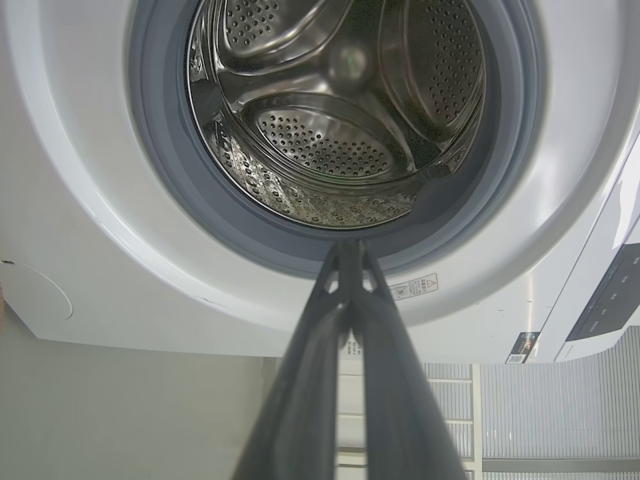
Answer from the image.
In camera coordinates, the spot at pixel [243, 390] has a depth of 55 inches.
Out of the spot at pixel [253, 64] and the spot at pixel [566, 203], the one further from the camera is the spot at pixel [253, 64].
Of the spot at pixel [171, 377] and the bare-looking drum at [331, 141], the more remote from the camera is the spot at pixel [171, 377].
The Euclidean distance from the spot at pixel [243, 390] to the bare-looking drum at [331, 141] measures 45 inches.
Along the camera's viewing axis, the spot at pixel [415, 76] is 23 inches out.
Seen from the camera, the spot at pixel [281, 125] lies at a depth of 27 inches.
